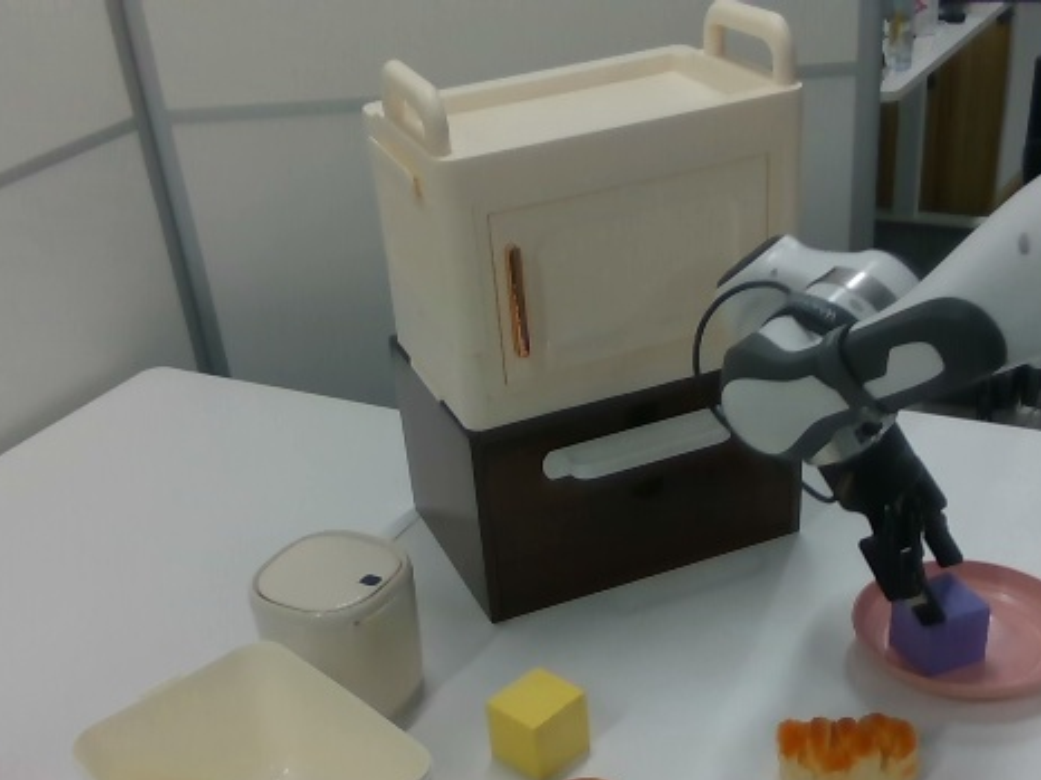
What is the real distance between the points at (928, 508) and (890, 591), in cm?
9.8
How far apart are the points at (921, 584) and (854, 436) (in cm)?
13.9
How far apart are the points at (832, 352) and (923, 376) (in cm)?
6.8
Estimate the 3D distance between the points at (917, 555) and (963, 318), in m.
0.354
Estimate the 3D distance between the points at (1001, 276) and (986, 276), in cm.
1.0
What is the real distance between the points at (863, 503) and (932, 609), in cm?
10.8
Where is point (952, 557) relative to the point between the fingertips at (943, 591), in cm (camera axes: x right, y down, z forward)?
1.7, -2.9, 2.9
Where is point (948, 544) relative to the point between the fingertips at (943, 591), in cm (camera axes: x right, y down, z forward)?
1.1, -4.1, 2.3
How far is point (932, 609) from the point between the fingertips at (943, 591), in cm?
5.5
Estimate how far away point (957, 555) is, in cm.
121.9
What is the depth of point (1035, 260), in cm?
78.7
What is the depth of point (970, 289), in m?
0.818
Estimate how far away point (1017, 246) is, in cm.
79.6
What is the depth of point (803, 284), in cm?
103.6
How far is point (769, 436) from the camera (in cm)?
98.7
